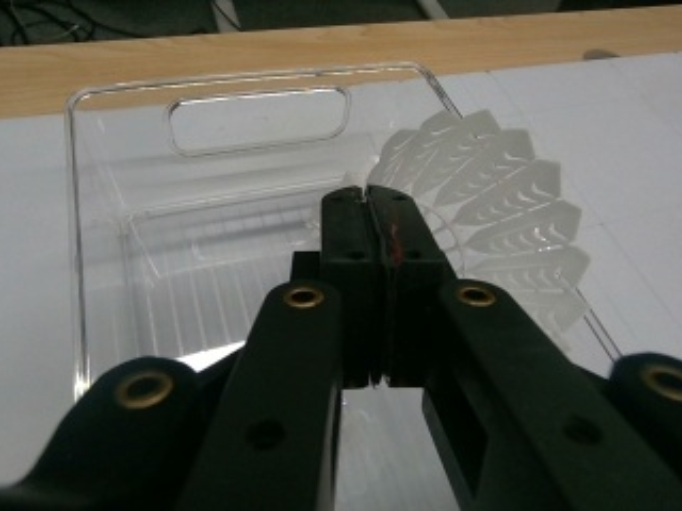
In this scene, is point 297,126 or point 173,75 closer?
point 297,126

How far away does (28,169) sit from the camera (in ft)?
0.809

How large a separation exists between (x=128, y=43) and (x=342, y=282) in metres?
0.342

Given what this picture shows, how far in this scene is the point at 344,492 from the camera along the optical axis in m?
0.184

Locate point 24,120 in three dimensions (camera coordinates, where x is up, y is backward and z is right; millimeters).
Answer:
(78, -264, -183)

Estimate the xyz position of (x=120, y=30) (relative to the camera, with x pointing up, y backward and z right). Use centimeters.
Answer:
(65.5, -133.5, -64.2)

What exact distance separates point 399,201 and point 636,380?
7.2 cm

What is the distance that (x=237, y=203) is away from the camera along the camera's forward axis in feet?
0.836

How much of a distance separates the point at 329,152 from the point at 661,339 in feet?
0.702

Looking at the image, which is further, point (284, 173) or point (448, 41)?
point (448, 41)

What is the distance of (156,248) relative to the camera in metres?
0.232

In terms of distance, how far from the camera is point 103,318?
0.209 metres

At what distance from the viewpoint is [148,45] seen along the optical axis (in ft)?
1.131

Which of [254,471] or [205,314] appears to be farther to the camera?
[205,314]

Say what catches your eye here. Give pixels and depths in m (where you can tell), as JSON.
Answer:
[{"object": "white shuttlecock", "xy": [506, 228]}, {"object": "cut-out handle", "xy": [256, 120], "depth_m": 0.293}]

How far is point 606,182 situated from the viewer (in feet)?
1.014

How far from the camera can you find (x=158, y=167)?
10.26 inches

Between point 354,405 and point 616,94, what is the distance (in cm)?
33.1
